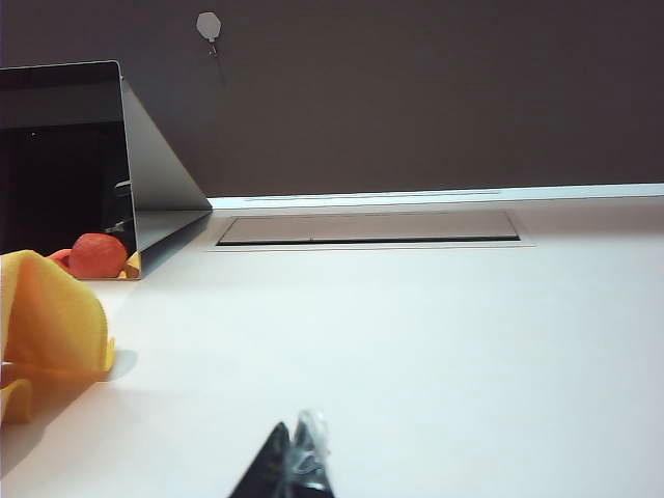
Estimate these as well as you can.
If something moved straight from the lens to each object at the same pace, which trip, to the orange fruit at (x=98, y=256) or the yellow rag, would be quicker? the yellow rag
Comparing closeness to the camera, which of these claims is a mistake: the yellow rag is nearer or the orange fruit at (x=98, y=256) is nearer? the orange fruit is nearer
If a grasp were aimed at the exact centre of this view, on which side of the yellow rag would the gripper close, right or left? right
